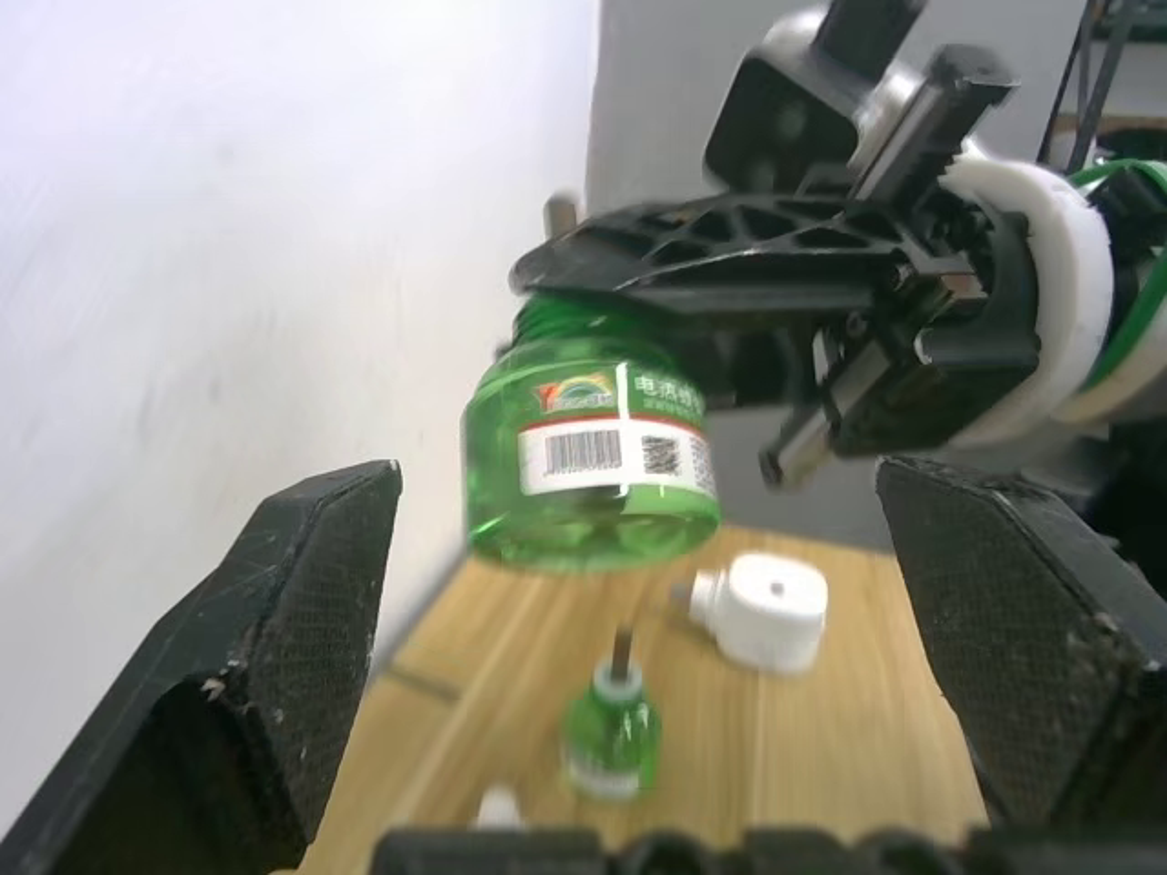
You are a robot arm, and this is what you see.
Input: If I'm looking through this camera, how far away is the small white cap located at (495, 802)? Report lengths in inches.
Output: About 11.0 inches.
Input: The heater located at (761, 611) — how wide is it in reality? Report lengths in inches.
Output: Around 2.5 inches, I'd say.
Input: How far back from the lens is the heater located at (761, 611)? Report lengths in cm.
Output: 38.2 centimetres, roughly.
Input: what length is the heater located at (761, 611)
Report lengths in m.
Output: It measures roughly 0.092 metres.
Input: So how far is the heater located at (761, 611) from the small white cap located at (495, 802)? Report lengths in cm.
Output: Approximately 17.2 centimetres.
